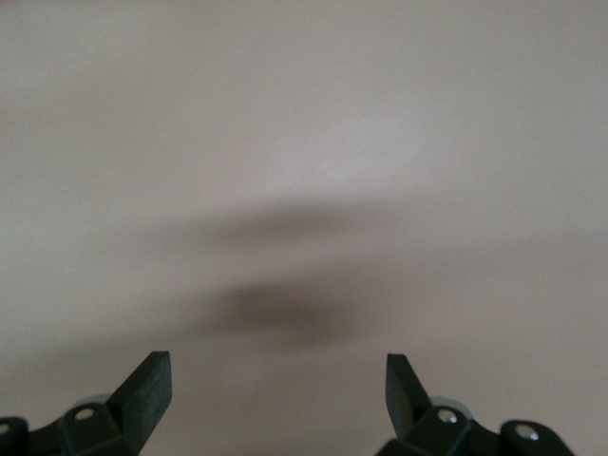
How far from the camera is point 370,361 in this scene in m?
0.31

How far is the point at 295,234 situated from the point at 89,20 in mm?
233

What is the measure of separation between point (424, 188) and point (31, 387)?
0.38 m

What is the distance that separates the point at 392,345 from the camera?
0.31 metres

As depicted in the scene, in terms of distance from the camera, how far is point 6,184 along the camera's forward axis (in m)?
0.30

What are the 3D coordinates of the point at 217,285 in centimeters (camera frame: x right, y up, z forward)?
(-7.4, -4.7, 30.6)

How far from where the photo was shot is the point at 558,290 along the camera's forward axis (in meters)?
0.30

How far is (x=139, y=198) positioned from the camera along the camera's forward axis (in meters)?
0.30

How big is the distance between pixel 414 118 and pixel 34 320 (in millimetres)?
360

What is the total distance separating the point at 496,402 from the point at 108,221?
362 millimetres

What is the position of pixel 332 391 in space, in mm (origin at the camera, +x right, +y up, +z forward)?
(23, -140, 315)

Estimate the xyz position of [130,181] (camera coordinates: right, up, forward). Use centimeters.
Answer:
(-14.3, 3.9, 29.8)

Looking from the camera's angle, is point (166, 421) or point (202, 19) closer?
point (202, 19)

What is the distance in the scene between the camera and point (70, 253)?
0.31 meters

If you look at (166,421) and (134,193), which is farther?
(166,421)

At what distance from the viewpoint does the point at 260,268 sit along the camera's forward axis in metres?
0.30

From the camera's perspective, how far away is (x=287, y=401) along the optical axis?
31.7 cm

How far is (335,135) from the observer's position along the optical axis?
0.955ft

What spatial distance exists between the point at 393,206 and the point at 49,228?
11.21 inches

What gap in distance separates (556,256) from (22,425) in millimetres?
347

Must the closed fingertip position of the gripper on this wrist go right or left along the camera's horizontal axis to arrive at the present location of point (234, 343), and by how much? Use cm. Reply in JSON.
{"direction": "left", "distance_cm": 5.1}

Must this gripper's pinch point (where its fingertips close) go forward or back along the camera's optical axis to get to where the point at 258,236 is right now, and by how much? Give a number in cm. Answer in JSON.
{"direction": "forward", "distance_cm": 13.7}

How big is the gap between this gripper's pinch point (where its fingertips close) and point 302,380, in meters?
0.17

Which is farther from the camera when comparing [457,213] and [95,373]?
[95,373]

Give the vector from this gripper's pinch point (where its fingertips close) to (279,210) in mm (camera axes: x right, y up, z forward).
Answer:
(-11, 75, 135)
